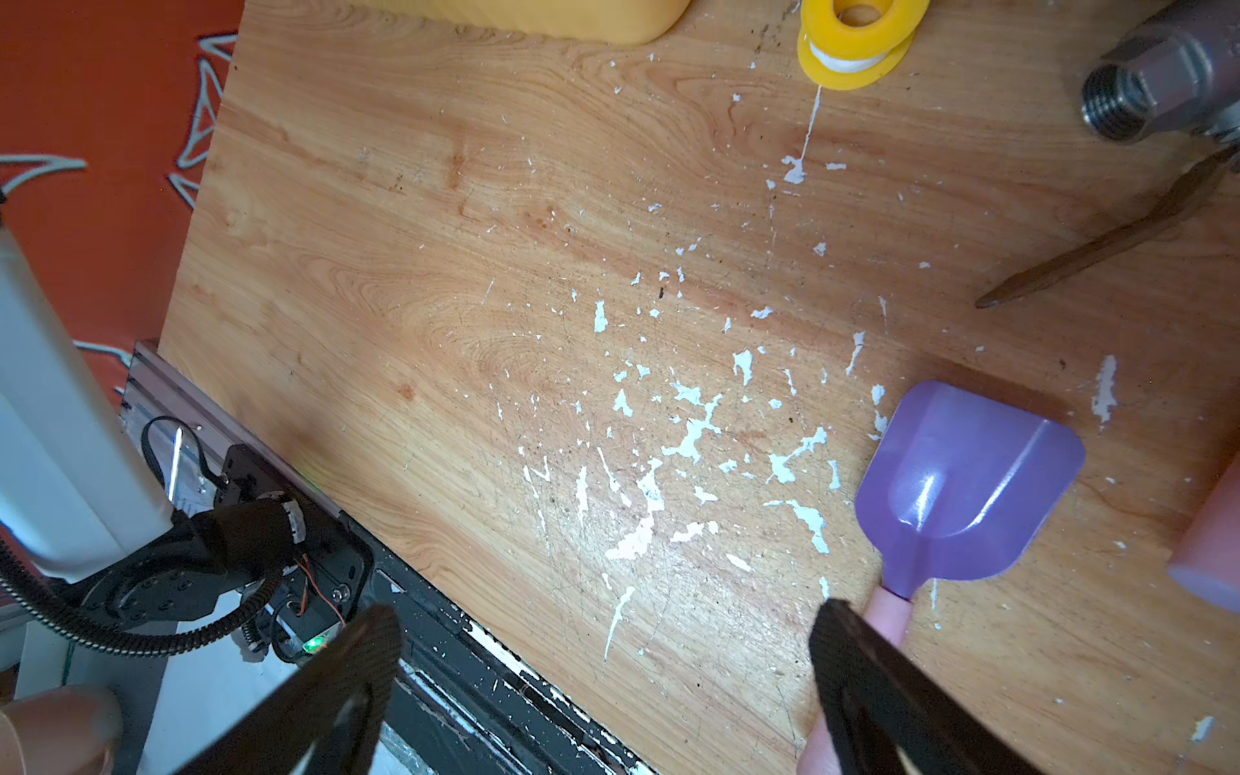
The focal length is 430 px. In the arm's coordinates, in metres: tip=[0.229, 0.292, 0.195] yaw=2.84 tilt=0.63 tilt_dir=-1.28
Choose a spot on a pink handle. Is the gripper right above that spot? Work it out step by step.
Pink handle: pixel (888, 611)
Going straight down, the gripper lands at: (722, 482)
Offset right in the picture ≈ 0.083 m
Offset up in the picture ≈ -0.052 m
Picture right, in the arm's axes = (cos(yaw), sin(yaw)) = (cos(2.84), sin(2.84)) = (-0.955, 0.297)
Picture up, in the arm's axes = (-sin(yaw), cos(yaw)) = (-0.297, -0.955)
Move = offset right · picture right + offset up · picture up = 0.083 · (-0.955, 0.297) + (-0.052) · (-0.297, -0.955) = (-0.064, 0.074) m
Goal = tip + move = (0.229, 0.292) + (-0.064, 0.074) = (0.165, 0.366) m
Distance to move = √((-0.064)² + 0.074²) = 0.098 m
Lined up (within 0.02 m)? 0.098 ≥ 0.02, so no
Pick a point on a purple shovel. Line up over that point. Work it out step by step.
Purple shovel: pixel (975, 466)
Going straight down, the gripper lands at: (722, 482)
Offset right in the picture ≈ 0.121 m
Offset up in the picture ≈ 0.018 m
Picture right, in the arm's axes = (cos(yaw), sin(yaw)) = (cos(2.84), sin(2.84)) = (-0.955, 0.297)
Picture up, in the arm's axes = (-sin(yaw), cos(yaw)) = (-0.297, -0.955)
Move = offset right · picture right + offset up · picture up = 0.121 · (-0.955, 0.297) + 0.018 · (-0.297, -0.955) = (-0.121, 0.019) m
Goal = tip + move = (0.229, 0.292) + (-0.121, 0.019) = (0.108, 0.311) m
Distance to move = √((-0.121)² + 0.019²) = 0.122 m
Lined up to begin with (within 0.02 m)? 0.122 ≥ 0.02, so no
